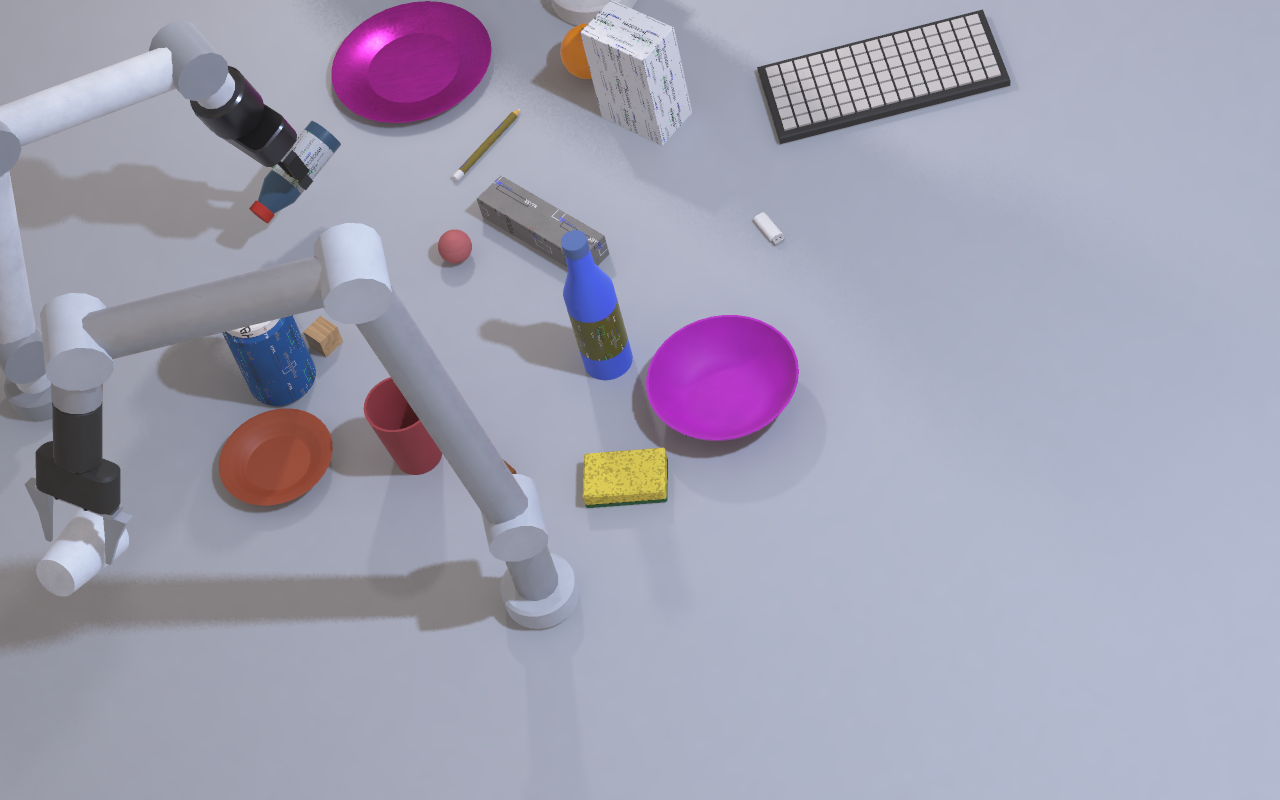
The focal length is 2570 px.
<question>Give the depth of pixel (x=1067, y=425) relative to the camera.
A: 6.11 m
B: 4.24 m
C: 2.04 m
D: 2.94 m</question>
<answer>D</answer>
<question>Guess how far the bowl at (x=722, y=377) is from the lens.
A: 4.97 m
B: 3.05 m
C: 8.09 m
D: 1.88 m</question>
<answer>B</answer>
<question>Could you estimate how far pixel (x=1187, y=166) is from the camera?
A: 1.82 m
B: 3.13 m
C: 1.06 m
D: 0.62 m</question>
<answer>B</answer>
<question>What's the range from the camera to the pen at (x=485, y=145)?
A: 3.32 m
B: 1.55 m</question>
<answer>A</answer>
<question>i need the depth for the plate at (x=275, y=456)
A: 3.09 m
B: 5.00 m</question>
<answer>A</answer>
<question>Estimate the distance from the camera to the ball at (x=454, y=246).
A: 19.54 m
B: 10.68 m
C: 3.19 m
D: 5.84 m</question>
<answer>C</answer>
